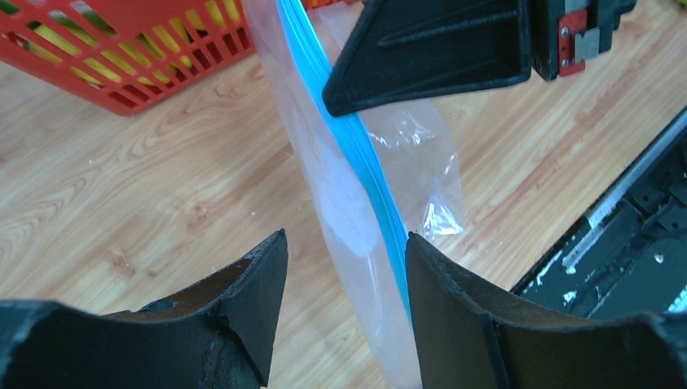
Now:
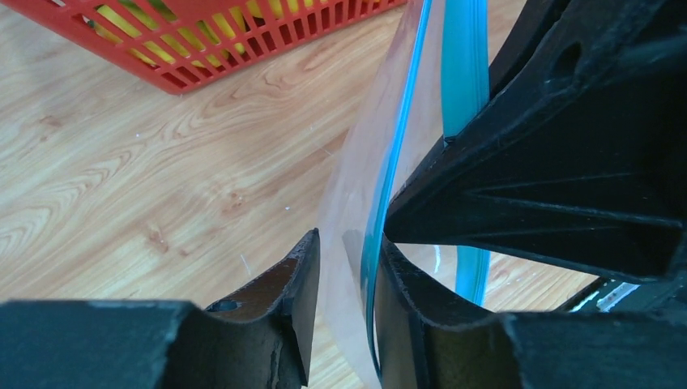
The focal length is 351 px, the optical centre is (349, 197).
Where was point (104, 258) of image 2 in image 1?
[66, 291]
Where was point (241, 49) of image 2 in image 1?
[187, 62]
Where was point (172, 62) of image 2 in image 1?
[118, 80]
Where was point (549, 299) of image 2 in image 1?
[518, 265]
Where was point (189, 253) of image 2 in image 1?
[158, 272]
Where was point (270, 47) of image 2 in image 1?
[217, 58]
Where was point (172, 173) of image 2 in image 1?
[131, 194]
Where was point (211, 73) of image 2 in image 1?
[160, 90]
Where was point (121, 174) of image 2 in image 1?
[76, 203]
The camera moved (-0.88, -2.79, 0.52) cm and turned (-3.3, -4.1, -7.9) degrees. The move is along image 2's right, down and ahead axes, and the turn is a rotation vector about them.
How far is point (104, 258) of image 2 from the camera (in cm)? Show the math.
Same point in image 1: (66, 291)
Lens distortion: small
Without the rotation = (66, 291) rotated by (3.3, 4.1, 7.9) degrees = (100, 230)
Disparity in y = 230 − 258 = -28 px
Pixels from centre = 230 − 197 = 33 px
Depth = (focal length × move down − pixels from centre × move ahead) ÷ disparity = (351 × (-2.79) − 33 × 0.52) ÷ (-28) = (-979.29 − 17.16) ÷ (-28) = -996.45 ÷ (-28) = 35.6 cm
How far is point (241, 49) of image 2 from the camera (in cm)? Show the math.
Same point in image 1: (187, 62)
Lens distortion: small
Without the rotation = (187, 62) rotated by (3.3, 4.1, 7.9) degrees = (234, 23)
Disparity in y = 23 − 49 = -26 px
Pixels from centre = 23 − 197 = -174 px
Depth = (focal length × move down − pixels from centre × move ahead) ÷ disparity = (351 × (-2.79) − (-174) × 0.52) ÷ (-26) = (-979.29 − (-90.48)) ÷ (-26) = -888.81 ÷ (-26) = 34.2 cm
